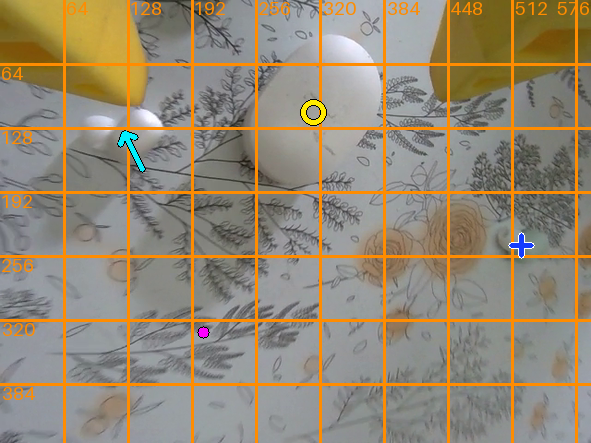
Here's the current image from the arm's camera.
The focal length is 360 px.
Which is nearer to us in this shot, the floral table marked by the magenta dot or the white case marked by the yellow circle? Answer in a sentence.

The nearer to the camera, of the floral table marked by the magenta dot and the white case marked by the yellow circle, is the white case.

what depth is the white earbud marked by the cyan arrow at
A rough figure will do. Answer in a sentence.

The camera is separated from the white earbud marked by the cyan arrow by 5 inches.

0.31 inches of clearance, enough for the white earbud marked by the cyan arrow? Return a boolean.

false

